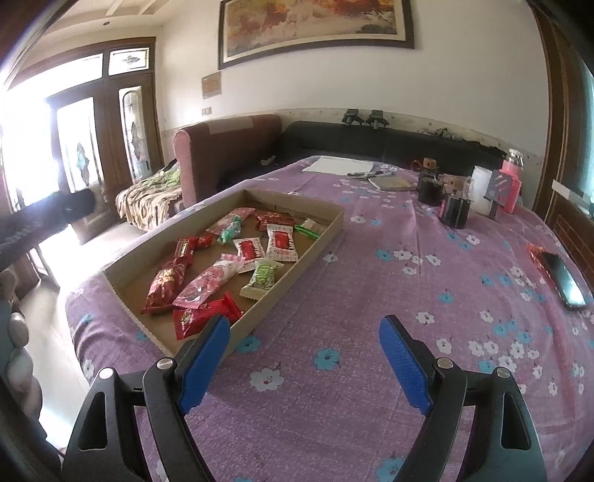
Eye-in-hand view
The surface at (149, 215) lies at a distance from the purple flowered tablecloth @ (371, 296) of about 214.2 centimetres.
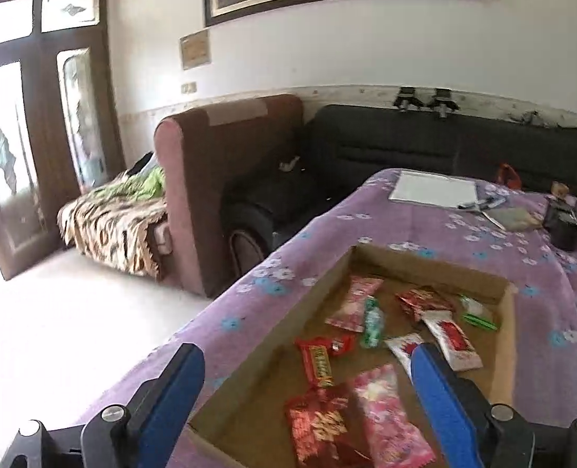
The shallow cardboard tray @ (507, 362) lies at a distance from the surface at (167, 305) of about 164.1 centimetres.
